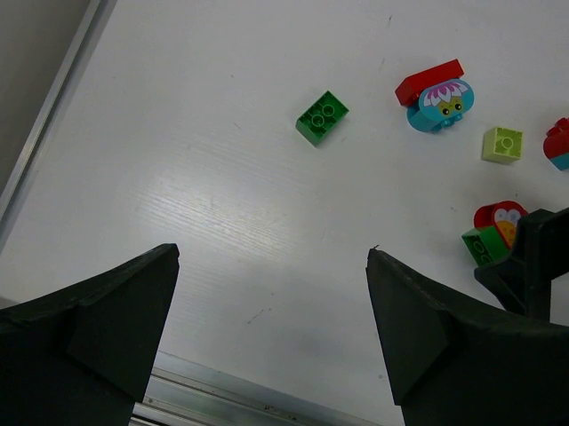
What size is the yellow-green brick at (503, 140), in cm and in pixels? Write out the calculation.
Real size ≈ 3.7 cm
Opposite edges: (499, 162), (506, 128)
Size in pixels = √((506 - 499)² + (162 - 128)²) = 35 px
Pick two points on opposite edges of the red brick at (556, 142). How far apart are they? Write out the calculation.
Real size ≈ 5.0 cm
Opposite edges: (556, 122), (556, 167)
Size in pixels = 167 - 122 = 45 px
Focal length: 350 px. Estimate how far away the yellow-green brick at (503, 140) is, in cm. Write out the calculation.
Distance = focal length × real size / size in pixels = 350 × 3.7 / 35 = 37.0 cm
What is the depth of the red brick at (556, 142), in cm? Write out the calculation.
Distance = focal length × real size / size in pixels = 350 × 5.0 / 45 = 38.9 cm
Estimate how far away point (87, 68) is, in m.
0.372
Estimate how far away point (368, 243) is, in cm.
36.9
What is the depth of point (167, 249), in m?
0.140
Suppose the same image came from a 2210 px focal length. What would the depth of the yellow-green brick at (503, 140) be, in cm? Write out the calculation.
Distance = focal length × real size / size in pixels = 2210 × 3.7 / 35 = 233.6 cm
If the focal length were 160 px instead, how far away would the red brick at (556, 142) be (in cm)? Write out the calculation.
Distance = focal length × real size / size in pixels = 160 × 5.0 / 45 = 17.8 cm
